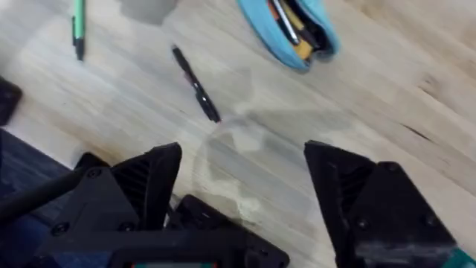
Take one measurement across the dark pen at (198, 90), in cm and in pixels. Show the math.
Physical span ≈ 13.3 cm
Edges: (172, 46), (217, 122)
Span in pixels = √((217 − 172)² + (122 − 46)²) = 88 px
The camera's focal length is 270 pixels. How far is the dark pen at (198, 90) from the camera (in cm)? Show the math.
Depth = focal length × physical span ÷ span in pixels = 270 × 13.3 ÷ 88 = 40.8 cm
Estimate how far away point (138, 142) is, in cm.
43.0
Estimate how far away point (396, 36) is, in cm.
41.2
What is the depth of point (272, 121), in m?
0.426
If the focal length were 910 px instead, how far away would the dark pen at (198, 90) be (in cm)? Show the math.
Depth = focal length × physical span ÷ span in pixels = 910 × 13.3 ÷ 88 = 137.5 cm
